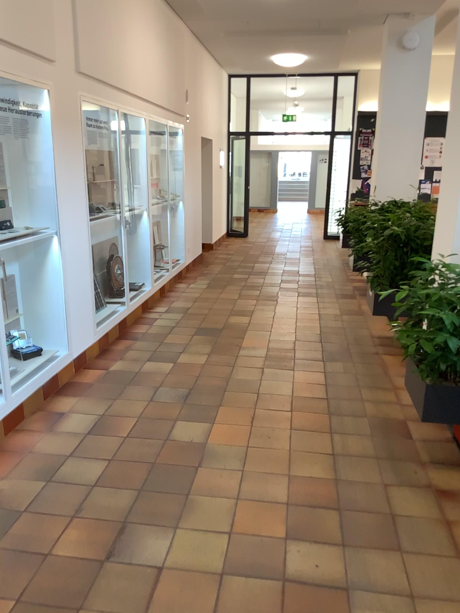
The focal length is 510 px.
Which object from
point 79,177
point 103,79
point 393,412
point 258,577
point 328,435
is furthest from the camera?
point 103,79

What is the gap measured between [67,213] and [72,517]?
2.26 m

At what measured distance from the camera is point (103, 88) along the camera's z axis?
4359 millimetres

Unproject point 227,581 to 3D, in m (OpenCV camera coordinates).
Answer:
(-0.01, 1.14, 2.04)

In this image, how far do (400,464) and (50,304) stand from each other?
8.98 ft

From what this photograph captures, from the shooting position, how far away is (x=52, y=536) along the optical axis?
2287 millimetres

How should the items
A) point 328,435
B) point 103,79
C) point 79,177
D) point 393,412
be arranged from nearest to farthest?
point 328,435
point 393,412
point 79,177
point 103,79

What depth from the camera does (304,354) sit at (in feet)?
14.7

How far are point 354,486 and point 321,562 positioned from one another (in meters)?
0.60

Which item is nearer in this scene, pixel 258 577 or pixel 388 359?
pixel 258 577

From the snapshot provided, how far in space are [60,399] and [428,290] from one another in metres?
2.54

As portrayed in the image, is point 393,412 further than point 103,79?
No

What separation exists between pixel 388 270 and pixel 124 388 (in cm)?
248

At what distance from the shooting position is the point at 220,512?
2467mm

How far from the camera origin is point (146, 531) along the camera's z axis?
2326 mm

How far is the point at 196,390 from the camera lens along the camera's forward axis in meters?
3.80

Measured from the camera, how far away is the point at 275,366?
4.25m

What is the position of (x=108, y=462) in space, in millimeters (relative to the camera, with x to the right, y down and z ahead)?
(-685, 918, 2867)

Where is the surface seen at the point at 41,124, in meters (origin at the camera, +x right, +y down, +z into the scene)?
(-1.34, -1.24, 3.60)

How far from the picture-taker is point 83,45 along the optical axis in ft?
12.9

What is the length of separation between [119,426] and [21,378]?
0.83 metres

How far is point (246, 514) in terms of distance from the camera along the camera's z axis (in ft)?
8.03

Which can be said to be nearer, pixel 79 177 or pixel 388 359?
pixel 79 177
